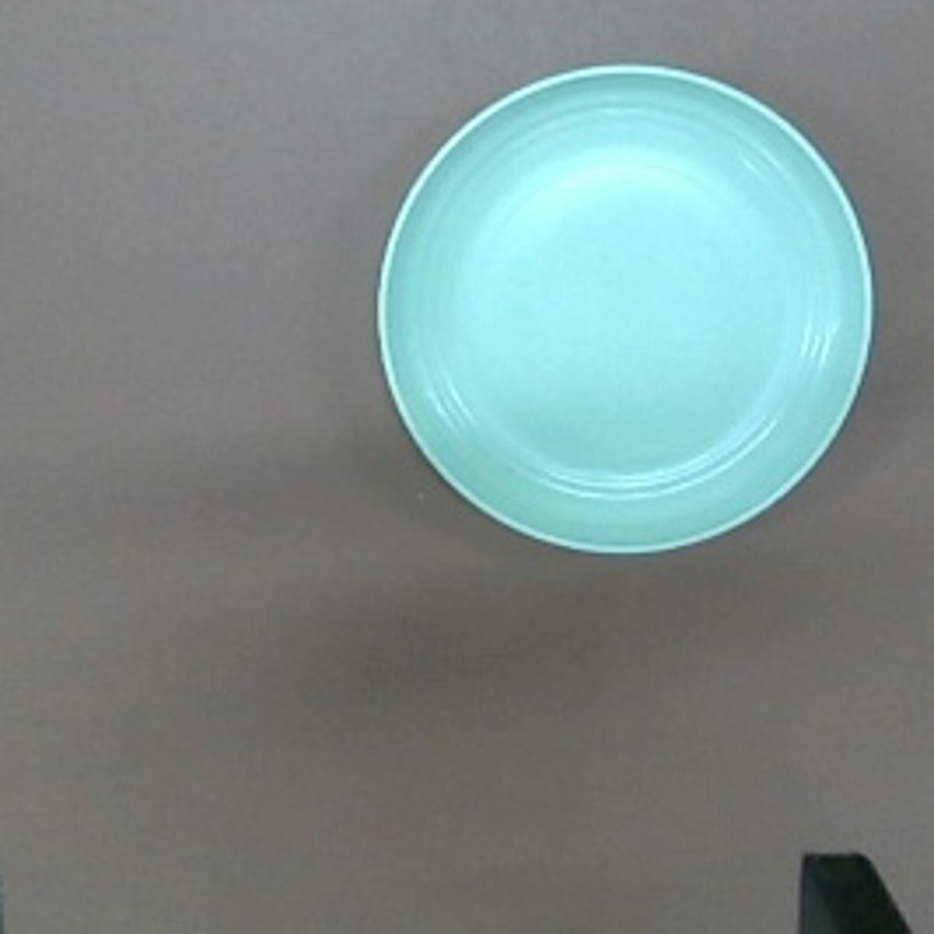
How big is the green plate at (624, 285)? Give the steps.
Real size ≈ 19.7 cm
Opposite edges: (379, 309), (869, 309)
Apparent size = 869 - 379 = 490 px
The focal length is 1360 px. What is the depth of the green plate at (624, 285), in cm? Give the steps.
Depth = focal length * real size / apparent size = 1360 * 19.7 / 490 = 54.7 cm
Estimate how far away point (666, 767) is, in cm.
60.1
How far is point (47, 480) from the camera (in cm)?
57.9
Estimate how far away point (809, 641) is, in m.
0.592
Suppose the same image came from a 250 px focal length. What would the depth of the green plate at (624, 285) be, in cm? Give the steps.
Depth = focal length * real size / apparent size = 250 * 19.7 / 490 = 10.1 cm
